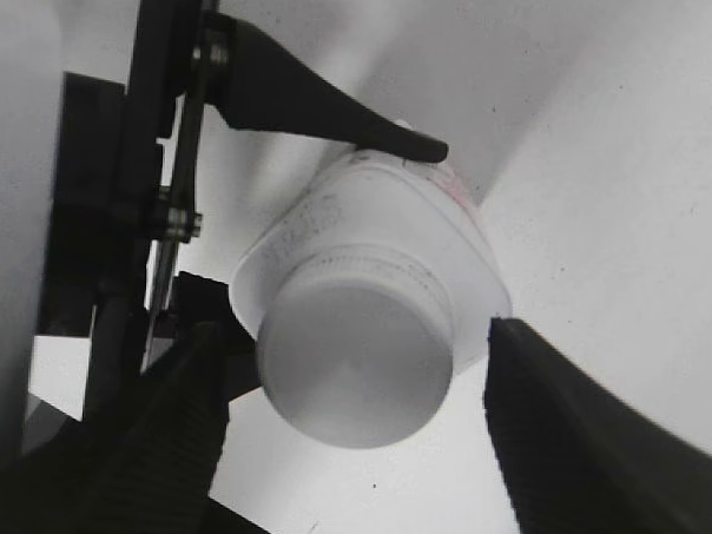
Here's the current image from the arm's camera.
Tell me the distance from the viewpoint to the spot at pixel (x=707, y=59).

21 cm.

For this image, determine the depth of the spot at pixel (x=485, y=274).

14 cm.

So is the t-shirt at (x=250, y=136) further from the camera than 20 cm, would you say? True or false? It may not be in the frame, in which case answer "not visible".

not visible

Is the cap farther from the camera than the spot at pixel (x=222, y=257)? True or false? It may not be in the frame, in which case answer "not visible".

False.

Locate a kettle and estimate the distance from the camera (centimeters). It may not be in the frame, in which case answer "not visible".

not visible

